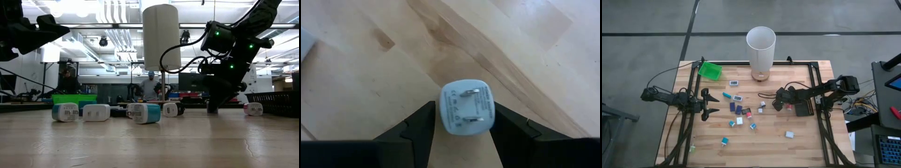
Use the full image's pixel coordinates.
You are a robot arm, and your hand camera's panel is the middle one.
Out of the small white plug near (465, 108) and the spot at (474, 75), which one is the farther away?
the spot at (474, 75)
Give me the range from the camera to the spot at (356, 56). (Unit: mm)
approx. 118 millimeters
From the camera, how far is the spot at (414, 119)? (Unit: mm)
approx. 76 millimeters
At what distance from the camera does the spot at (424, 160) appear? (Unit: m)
approx. 0.077 meters
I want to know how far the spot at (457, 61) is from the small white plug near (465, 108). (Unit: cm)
approx. 5.1 centimeters
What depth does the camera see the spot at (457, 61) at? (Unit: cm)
approx. 12.5 centimeters
